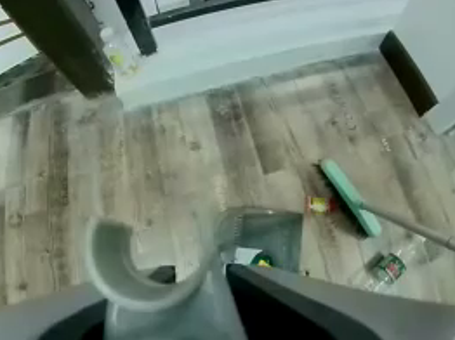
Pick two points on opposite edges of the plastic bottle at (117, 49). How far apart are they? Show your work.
True span ≈ 16.7 cm
Edges: (105, 26), (129, 73)
Apparent span = √((129 - 105)² + (73 - 26)²) = 53 px
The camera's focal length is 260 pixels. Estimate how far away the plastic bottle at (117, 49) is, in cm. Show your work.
Depth = focal length · true span / apparent span = 260 · 16.7 / 53 = 81.9 cm
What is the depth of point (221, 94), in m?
0.92
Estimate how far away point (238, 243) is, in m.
0.71
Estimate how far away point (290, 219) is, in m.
0.72
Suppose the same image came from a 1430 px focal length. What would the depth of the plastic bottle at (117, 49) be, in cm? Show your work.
Depth = focal length · true span / apparent span = 1430 · 16.7 / 53 = 450.6 cm
